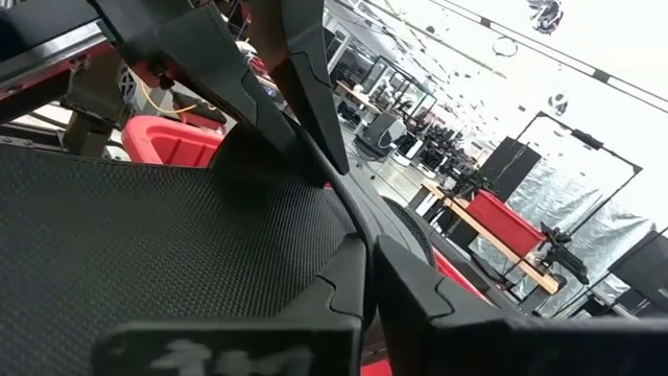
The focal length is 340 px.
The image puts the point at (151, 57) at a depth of 105 mm.
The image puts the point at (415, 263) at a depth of 81 mm.
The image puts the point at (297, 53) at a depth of 122 mm.
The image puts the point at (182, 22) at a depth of 104 mm.
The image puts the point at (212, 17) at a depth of 110 mm.
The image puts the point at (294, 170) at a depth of 150 mm.
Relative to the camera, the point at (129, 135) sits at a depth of 320 mm.
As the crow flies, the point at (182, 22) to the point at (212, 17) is 10 mm.
